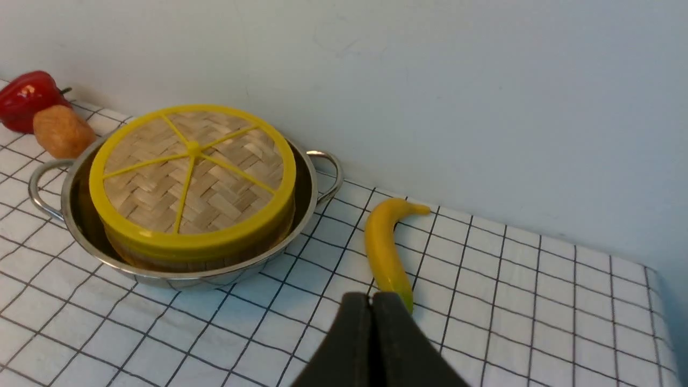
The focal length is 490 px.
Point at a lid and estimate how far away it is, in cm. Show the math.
Location: (194, 167)
Edges: (90, 191), (294, 162)
Size in the image = √((294 − 90)² + (191 − 162)²) = 206 px
True size ≈ 21.9 cm
Distance from the camera = focal length × true size / size in the image = 490 × 21.9 / 206 = 52.1 cm
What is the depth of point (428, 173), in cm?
66.8
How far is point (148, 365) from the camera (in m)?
0.479
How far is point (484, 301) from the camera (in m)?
0.583
